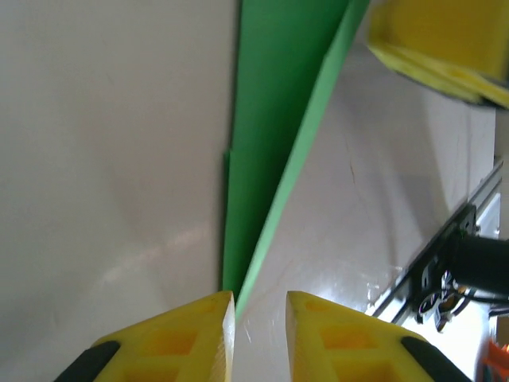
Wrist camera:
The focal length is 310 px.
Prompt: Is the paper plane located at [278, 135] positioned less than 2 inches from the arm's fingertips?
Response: no

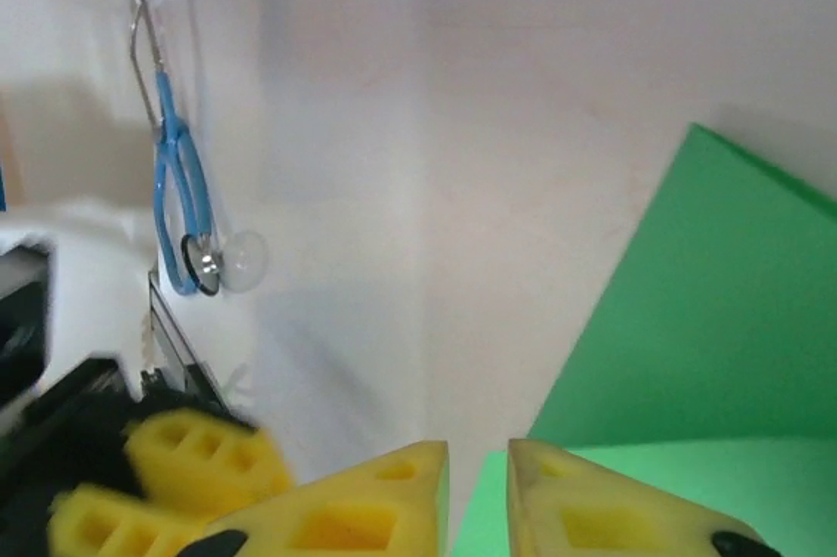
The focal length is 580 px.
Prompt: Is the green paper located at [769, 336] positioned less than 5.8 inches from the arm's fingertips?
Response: yes

